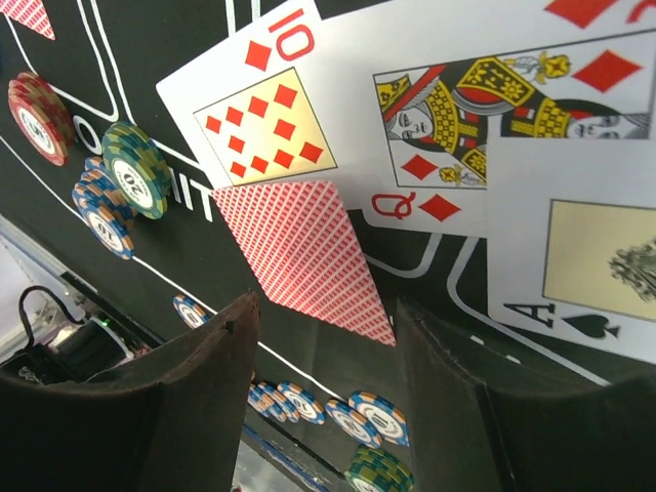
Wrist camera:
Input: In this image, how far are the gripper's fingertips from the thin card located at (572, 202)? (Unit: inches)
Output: about 3.4 inches
